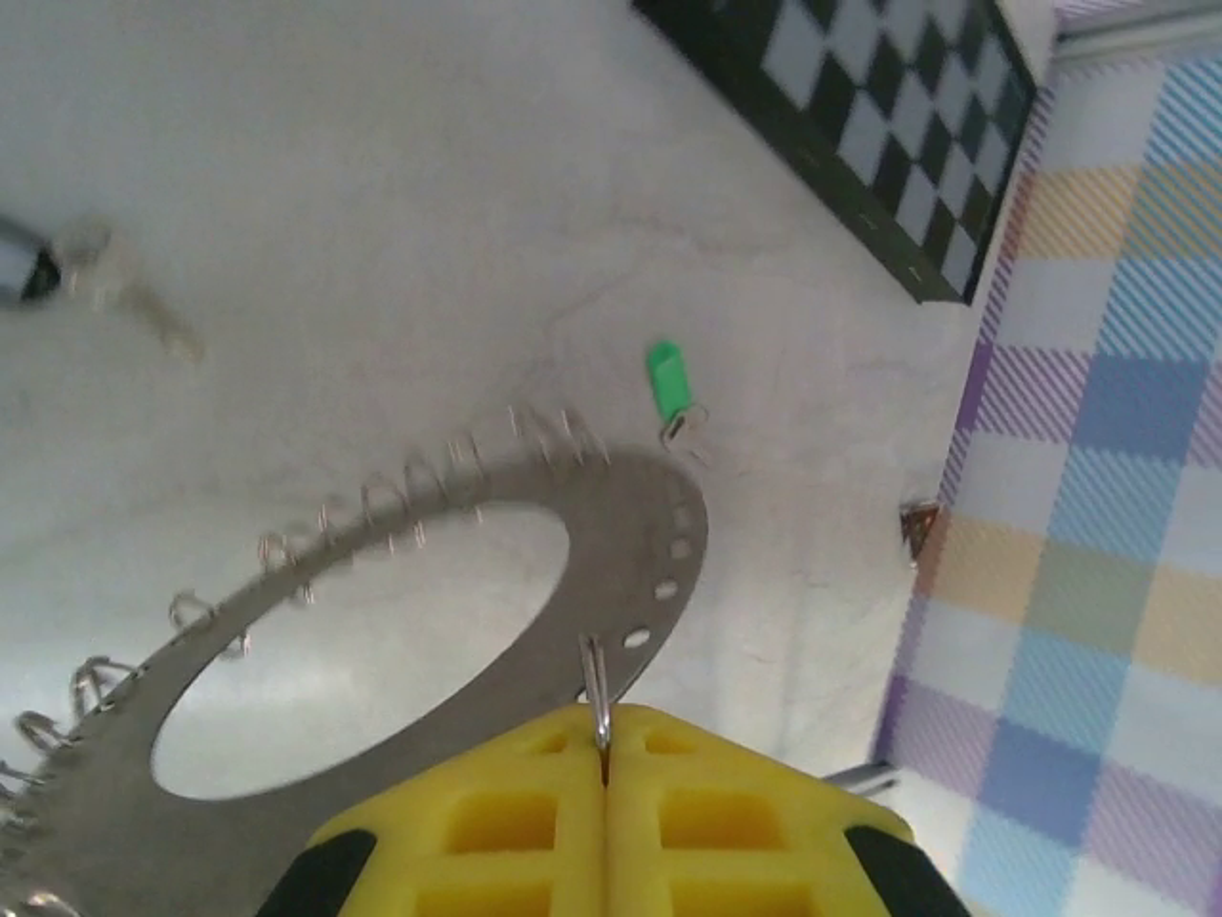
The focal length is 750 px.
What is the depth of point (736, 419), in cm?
47.2
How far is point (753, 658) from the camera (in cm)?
54.0
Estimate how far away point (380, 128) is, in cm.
28.9
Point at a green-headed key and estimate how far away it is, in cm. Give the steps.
Position in the image: (669, 381)
Endpoints: (659, 341), (678, 417)
Size in the image = √((678 − 659)² + (417 − 341)²) = 78 px
Physical size ≈ 4.6 cm
Depth = focal length × physical size / size in the image = 750 × 4.6 / 78 = 44.2 cm
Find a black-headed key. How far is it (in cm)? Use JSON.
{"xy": [39, 274], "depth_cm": 22.5}
